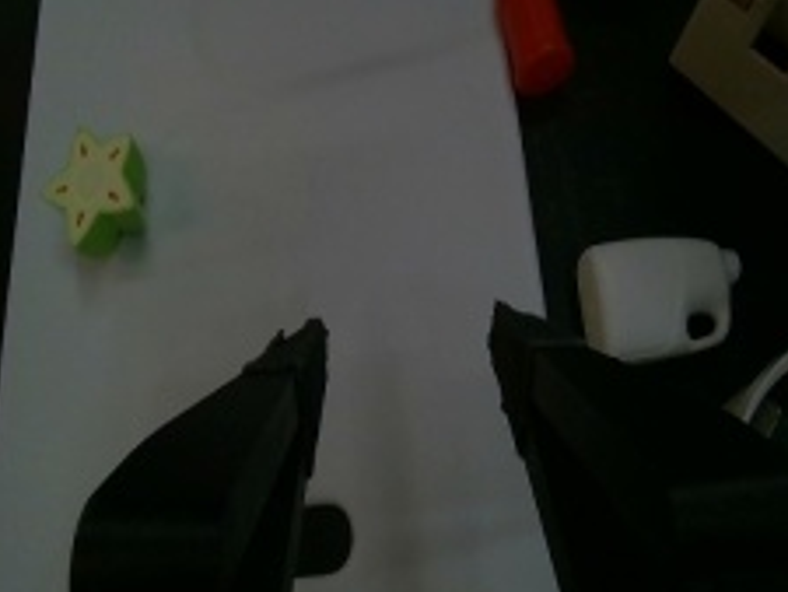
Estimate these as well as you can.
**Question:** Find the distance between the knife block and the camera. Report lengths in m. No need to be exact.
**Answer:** 0.25m

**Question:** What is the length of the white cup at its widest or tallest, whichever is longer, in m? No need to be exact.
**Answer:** 0.06m

